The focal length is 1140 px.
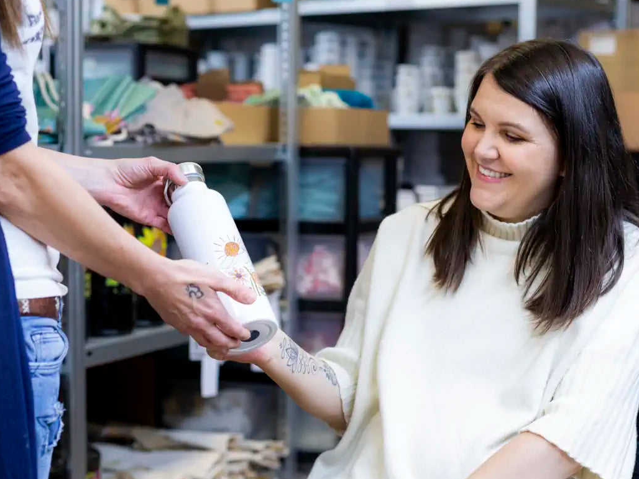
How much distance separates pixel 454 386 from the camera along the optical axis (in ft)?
5.84

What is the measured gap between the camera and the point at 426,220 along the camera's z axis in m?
1.97

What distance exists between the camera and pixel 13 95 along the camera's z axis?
1175 mm

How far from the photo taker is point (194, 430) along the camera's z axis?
3.46 m

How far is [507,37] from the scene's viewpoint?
435cm

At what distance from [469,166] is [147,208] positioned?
1.81 ft

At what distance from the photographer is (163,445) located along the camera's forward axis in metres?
3.20

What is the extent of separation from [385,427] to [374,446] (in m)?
0.06

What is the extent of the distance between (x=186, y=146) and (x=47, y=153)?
157 centimetres

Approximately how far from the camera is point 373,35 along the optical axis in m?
4.55

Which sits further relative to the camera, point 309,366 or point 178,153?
point 178,153

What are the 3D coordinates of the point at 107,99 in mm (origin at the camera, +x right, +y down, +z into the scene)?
(-548, -362, 2941)

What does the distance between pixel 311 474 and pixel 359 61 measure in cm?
285

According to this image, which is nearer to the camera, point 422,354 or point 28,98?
point 28,98

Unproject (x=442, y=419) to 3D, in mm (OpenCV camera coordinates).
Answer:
(188, 275, 1752)

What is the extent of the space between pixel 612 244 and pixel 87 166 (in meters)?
0.80

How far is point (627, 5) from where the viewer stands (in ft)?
14.4

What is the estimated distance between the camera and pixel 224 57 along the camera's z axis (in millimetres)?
4242

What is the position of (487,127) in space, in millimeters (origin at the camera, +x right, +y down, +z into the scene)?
(264, -177, 1799)

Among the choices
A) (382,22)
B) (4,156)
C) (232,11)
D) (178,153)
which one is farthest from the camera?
(382,22)

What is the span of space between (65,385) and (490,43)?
248 centimetres

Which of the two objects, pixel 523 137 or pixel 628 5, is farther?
pixel 628 5

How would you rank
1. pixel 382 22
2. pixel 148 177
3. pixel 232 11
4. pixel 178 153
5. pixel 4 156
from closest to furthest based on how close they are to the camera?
pixel 4 156 → pixel 148 177 → pixel 178 153 → pixel 232 11 → pixel 382 22
